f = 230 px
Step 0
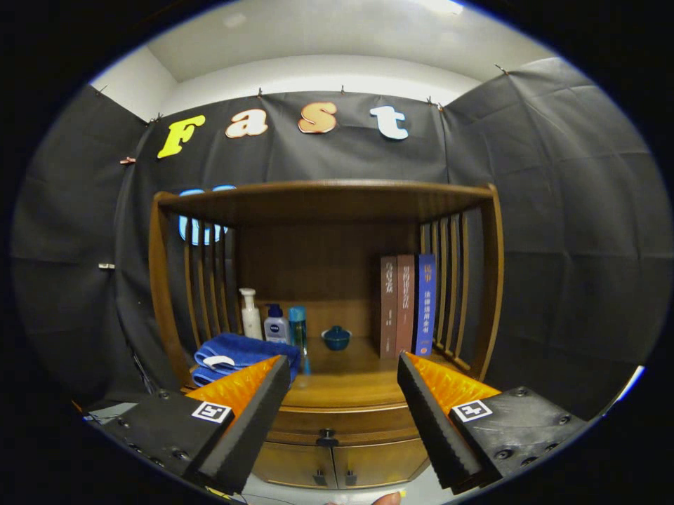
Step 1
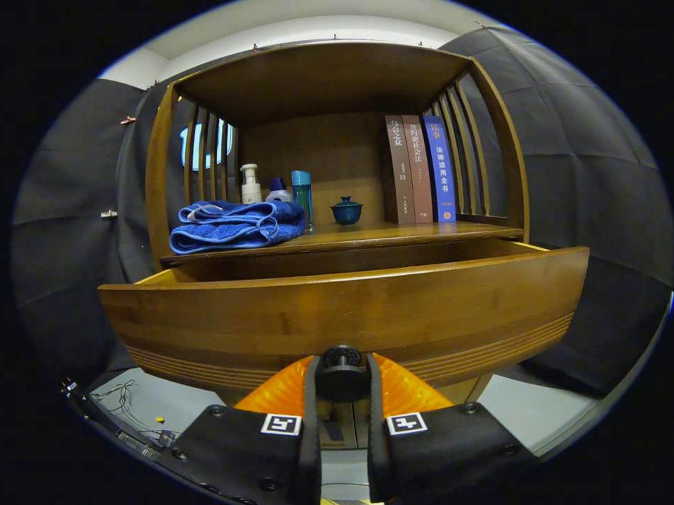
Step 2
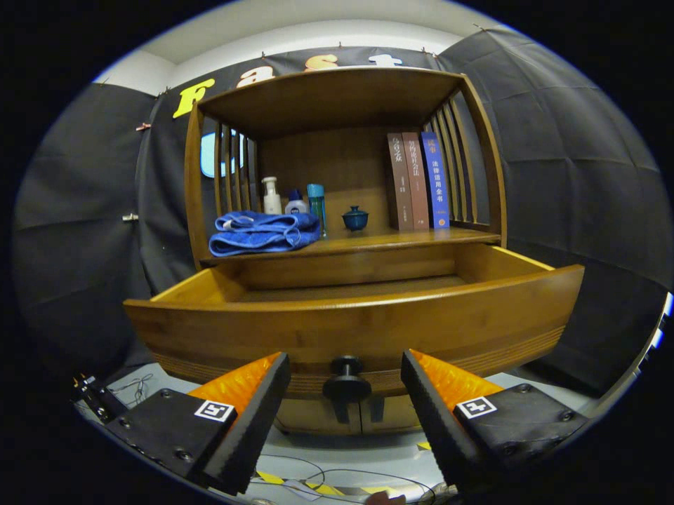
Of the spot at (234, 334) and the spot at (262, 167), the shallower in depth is the spot at (234, 334).
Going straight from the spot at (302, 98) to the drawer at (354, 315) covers 499 mm.
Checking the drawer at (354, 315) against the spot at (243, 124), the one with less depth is the drawer at (354, 315).
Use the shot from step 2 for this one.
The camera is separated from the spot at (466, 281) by 371 mm.
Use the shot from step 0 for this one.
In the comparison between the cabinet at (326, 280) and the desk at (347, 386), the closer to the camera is the desk.
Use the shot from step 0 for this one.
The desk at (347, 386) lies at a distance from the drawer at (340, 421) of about 88 mm.
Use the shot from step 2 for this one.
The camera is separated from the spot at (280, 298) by 405 mm.
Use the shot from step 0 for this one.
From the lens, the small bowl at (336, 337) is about 497 mm away.
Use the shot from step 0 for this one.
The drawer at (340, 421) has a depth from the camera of 262 mm.
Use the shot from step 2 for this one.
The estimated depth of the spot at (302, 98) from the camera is 385 mm.
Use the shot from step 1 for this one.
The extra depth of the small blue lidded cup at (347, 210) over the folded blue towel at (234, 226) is 196 mm.
